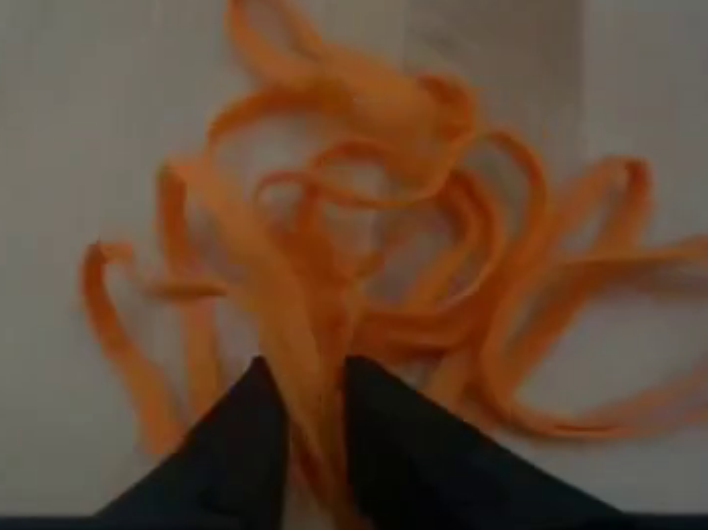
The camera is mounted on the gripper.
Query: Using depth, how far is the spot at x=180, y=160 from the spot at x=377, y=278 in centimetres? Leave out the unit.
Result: 4.9
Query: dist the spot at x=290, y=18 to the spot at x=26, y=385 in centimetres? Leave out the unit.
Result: 10.1
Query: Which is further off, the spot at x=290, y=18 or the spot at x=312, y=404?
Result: spot at x=290, y=18
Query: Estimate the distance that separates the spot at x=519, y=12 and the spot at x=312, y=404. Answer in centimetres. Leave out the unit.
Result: 11.0
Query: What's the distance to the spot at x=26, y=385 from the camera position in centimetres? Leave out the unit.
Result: 11.3
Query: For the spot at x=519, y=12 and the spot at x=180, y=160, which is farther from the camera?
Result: spot at x=519, y=12
